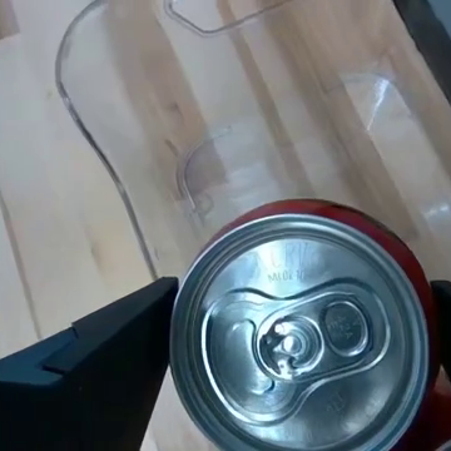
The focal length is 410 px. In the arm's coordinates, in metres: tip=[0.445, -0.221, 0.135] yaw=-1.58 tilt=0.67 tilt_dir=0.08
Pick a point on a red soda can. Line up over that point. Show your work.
Red soda can: at (301, 338)
Going straight down, the gripper lands at: (306, 300)
Error right in the image: about -0.001 m
Error up in the image: about -0.011 m
Image right, in the arm's axes = (cos(yaw), sin(yaw)) = (cos(-1.58), sin(-1.58)) = (-0.009, -1.000)
Image up, in the arm's axes = (-sin(yaw), cos(yaw)) = (1.000, -0.009)
Move = error right * image right + error up * image up = -0.001 * (-0.009, -1.000) + (-0.011) * (1.000, -0.009) = (-0.011, 0.001) m
Target = tip + move = (0.445, -0.221) + (-0.011, 0.001) = (0.434, -0.220) m
Distance to move = sqrt((-0.011)^2 + 0.001^2) = 0.011 m
Lined up before the move (within 0.02 m)? 0.011 < 0.02, so yes
